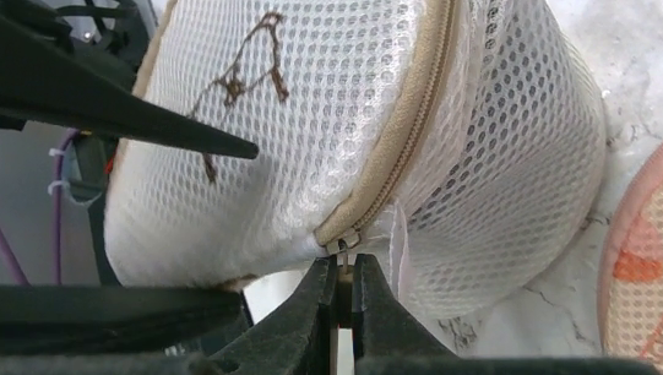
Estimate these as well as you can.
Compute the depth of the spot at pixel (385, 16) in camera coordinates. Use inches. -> About 5 inches.
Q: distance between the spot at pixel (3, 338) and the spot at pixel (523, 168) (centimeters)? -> About 14 centimeters.
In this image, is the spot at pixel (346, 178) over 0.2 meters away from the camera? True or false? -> False.
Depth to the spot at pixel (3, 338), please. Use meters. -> About 0.11 meters.
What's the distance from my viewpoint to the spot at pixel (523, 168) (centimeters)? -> About 16 centimeters.
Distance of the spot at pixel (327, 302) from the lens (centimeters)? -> About 10 centimeters.
